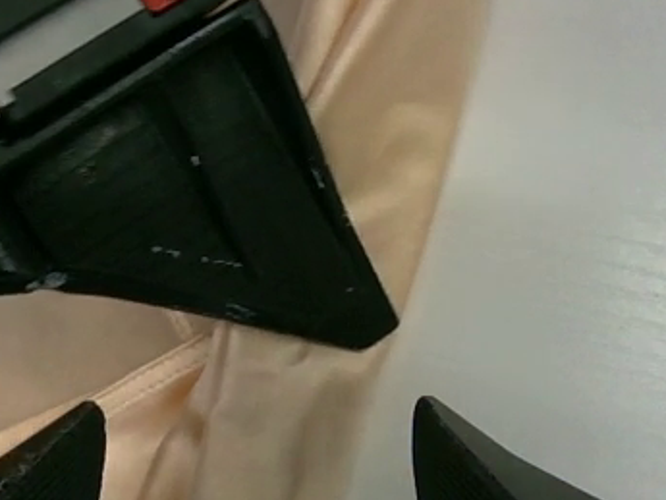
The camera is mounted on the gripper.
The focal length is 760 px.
What's the distance to the spot at (265, 493) from the camera position?
173 mm
Find the distance between the spot at (487, 22) and the camera.
196 mm
300 mm — is the spot at (358, 155) closer than that to the camera?
yes
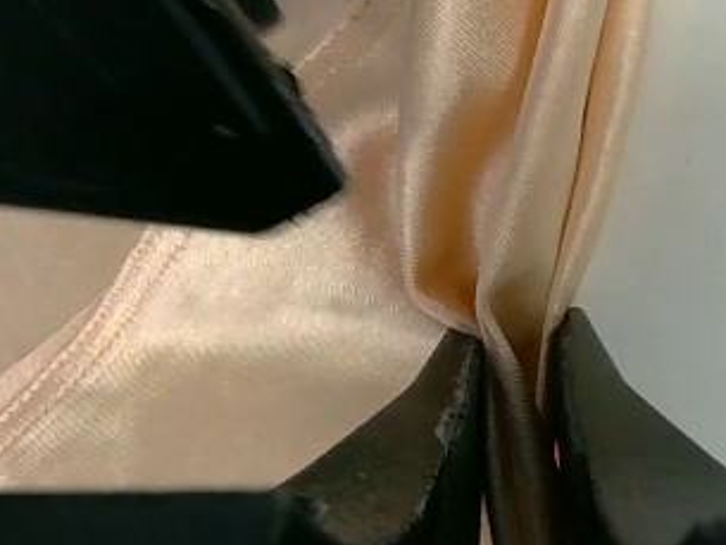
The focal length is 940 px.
What's the distance to the spot at (396, 122) from the camera position?
156 mm
Find the distance between the spot at (520, 189) and the camera.
136 mm
280 mm — is the spot at (327, 253) closer than that to the camera?
yes
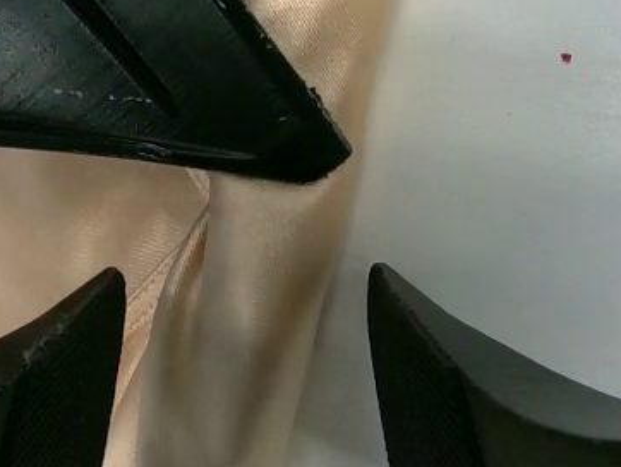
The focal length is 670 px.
What's the distance to the spot at (398, 440) from the camera position?
122 mm
Find the distance between the spot at (522, 222) and the camera.
144 mm
76 mm — is the spot at (364, 220) closer than that to the camera?
no
